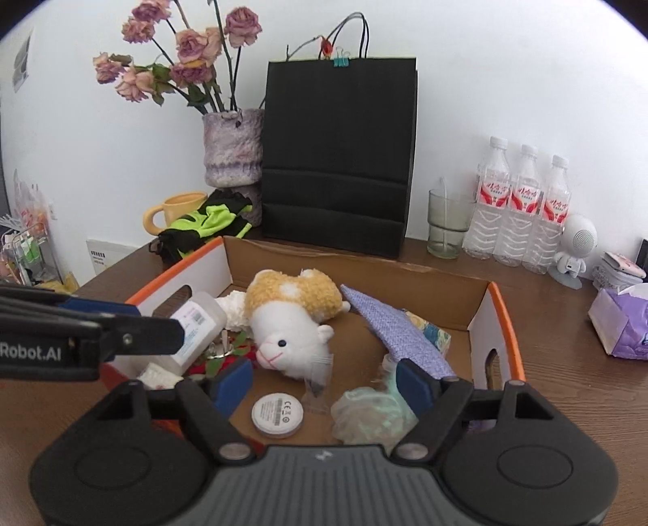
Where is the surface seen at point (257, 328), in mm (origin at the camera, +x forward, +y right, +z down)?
(258, -59, 32)

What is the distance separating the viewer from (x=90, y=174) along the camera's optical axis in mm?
799

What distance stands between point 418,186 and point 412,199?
2.8cm

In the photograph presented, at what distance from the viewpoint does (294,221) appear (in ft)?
1.686

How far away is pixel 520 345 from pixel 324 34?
613 millimetres

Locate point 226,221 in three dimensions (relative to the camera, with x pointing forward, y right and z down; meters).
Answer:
(0.460, -0.160, -0.113)

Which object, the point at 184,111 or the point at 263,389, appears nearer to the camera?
the point at 263,389

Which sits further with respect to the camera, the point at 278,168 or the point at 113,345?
the point at 278,168

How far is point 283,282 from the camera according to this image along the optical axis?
0.931ft

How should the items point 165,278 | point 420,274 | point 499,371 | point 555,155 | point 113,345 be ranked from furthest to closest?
point 555,155
point 420,274
point 165,278
point 499,371
point 113,345

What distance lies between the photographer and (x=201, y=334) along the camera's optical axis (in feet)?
0.790

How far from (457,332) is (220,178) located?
18.40 inches

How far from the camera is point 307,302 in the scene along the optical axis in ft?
0.941

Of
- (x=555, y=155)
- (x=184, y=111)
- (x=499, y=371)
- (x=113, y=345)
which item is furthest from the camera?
(x=184, y=111)

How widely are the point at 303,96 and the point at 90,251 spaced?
1.150 meters

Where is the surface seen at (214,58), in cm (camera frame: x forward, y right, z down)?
(34.4, -17.5, -36.9)

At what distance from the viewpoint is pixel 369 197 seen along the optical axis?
0.452m

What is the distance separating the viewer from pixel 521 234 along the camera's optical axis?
45.1 cm

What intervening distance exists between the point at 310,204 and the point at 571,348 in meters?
0.458

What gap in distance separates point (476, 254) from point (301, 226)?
0.323 meters

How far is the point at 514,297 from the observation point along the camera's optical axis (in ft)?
1.295

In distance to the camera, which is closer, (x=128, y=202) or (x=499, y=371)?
(x=499, y=371)

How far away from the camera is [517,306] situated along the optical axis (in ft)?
1.230
